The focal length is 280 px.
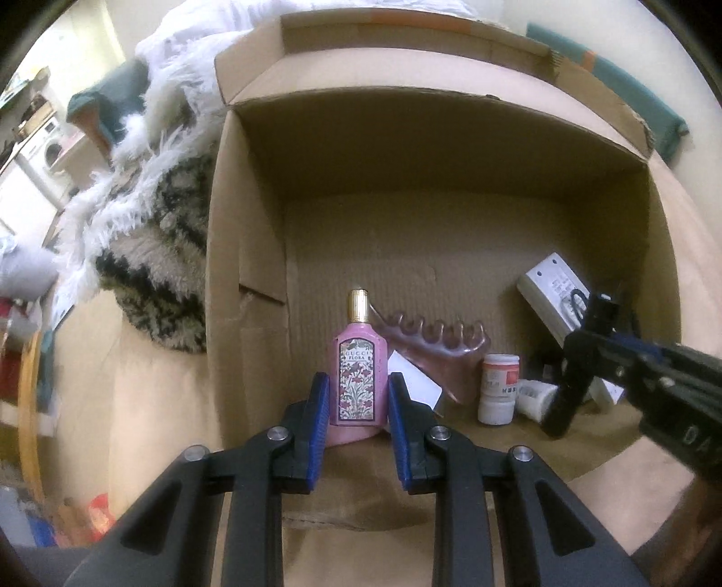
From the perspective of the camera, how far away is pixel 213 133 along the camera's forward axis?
0.467 feet

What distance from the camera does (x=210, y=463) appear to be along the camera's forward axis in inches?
2.57

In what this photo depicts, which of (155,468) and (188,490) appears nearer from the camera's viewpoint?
(188,490)

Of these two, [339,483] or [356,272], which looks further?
[356,272]

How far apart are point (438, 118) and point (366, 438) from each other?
191 mm

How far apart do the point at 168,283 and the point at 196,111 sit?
122mm

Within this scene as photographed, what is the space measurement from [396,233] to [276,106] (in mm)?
122

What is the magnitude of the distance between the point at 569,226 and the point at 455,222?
4.83 inches

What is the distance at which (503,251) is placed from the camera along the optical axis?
0.634 feet

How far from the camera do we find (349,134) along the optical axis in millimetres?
127

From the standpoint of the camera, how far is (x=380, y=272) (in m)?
0.192

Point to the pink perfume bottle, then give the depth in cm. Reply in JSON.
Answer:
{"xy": [359, 384], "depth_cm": 11.2}

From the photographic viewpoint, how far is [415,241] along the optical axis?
0.194 metres

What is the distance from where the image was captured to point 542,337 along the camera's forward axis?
18.6 cm

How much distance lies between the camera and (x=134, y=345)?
0.210m

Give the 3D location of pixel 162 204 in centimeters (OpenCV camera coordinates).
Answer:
(-13.5, -7.1, 14.8)

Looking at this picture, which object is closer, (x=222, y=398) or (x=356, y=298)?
(x=222, y=398)

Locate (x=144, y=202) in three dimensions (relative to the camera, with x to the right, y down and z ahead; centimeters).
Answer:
(-16.1, -7.9, 15.2)
